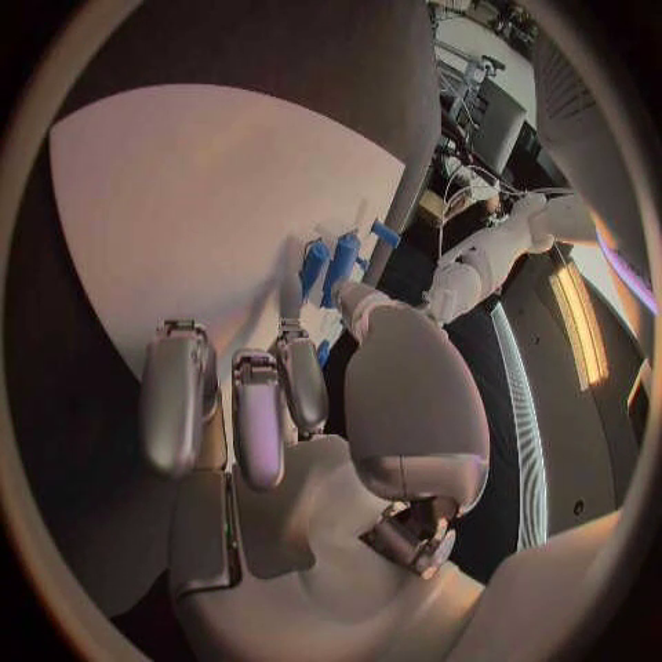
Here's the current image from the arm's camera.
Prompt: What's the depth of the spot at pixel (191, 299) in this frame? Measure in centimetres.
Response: around 7.5 centimetres

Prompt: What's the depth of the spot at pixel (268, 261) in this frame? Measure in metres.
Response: around 0.113 metres

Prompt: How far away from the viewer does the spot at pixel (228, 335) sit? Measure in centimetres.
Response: around 11.1 centimetres

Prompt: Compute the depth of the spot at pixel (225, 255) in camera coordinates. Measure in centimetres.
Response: around 8.2 centimetres

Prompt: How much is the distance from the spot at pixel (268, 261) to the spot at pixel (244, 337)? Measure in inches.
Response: around 1.9 inches

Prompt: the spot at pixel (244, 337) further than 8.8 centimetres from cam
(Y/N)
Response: Y

